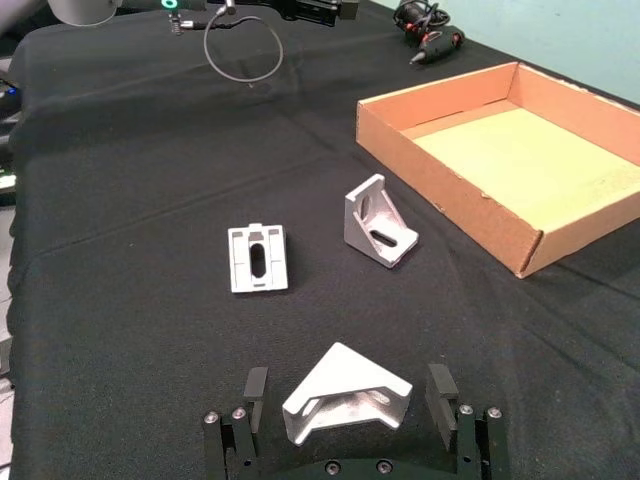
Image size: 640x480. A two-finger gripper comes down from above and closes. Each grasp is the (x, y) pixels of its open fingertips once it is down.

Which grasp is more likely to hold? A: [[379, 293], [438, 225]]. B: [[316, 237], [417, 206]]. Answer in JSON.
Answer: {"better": "B", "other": "slips"}

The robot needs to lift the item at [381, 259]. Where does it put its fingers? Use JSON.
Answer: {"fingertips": [[338, 240], [409, 218]]}

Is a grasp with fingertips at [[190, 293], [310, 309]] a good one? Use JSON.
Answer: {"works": false, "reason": "misses"}

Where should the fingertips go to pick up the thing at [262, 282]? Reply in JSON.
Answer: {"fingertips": [[215, 272], [303, 266]]}

